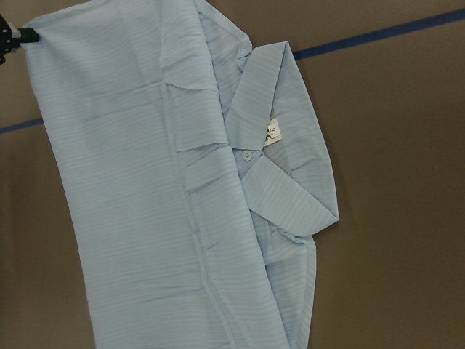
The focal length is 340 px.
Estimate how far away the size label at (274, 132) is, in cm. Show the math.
Physical size ≈ 2.7 cm
Edge pixels: (272, 143), (277, 119)
Apparent size = √((277 − 272)² + (143 − 119)²) = 25 px
Distance = focal length × physical size ÷ apparent size = 340 × 2.7 ÷ 25 = 36.7 cm
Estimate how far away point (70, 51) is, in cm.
50.5
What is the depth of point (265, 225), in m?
0.37
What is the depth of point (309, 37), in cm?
36.1
